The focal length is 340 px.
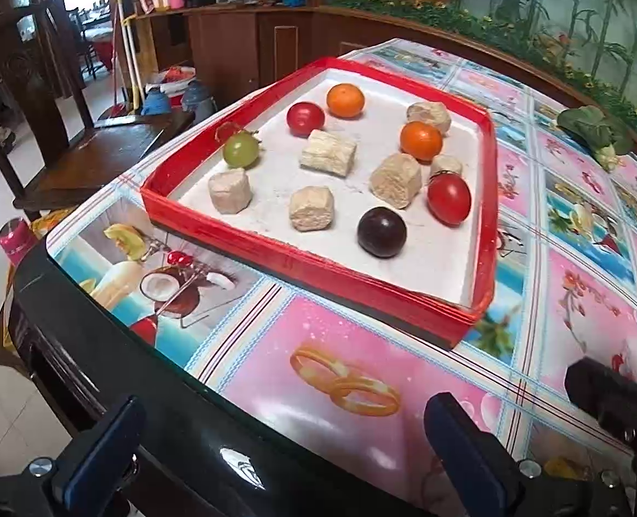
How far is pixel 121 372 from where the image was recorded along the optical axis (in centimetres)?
12.7

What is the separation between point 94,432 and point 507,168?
0.37 metres

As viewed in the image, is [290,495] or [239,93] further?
[239,93]

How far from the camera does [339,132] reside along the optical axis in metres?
0.28

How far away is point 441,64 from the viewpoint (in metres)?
0.52

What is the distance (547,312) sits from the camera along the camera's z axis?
0.18m

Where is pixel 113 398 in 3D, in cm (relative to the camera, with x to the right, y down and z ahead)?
(-9.0, 6.0, 11.9)

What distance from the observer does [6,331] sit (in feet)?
1.18

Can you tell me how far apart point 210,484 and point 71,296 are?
0.415ft

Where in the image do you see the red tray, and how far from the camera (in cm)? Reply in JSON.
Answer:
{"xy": [317, 271], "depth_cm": 15.3}

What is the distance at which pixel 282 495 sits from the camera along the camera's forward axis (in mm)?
104

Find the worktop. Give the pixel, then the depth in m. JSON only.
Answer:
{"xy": [343, 358], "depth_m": 0.150}

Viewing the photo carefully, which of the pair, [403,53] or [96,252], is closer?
[96,252]

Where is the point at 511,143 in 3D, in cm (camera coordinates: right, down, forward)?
(23.1, -14.2, 33.9)

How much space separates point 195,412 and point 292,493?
0.171 ft

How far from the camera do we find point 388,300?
0.485ft

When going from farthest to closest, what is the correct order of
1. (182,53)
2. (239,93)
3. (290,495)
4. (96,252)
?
(182,53), (239,93), (96,252), (290,495)

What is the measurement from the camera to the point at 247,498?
10.2cm

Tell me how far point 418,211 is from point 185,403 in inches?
7.18
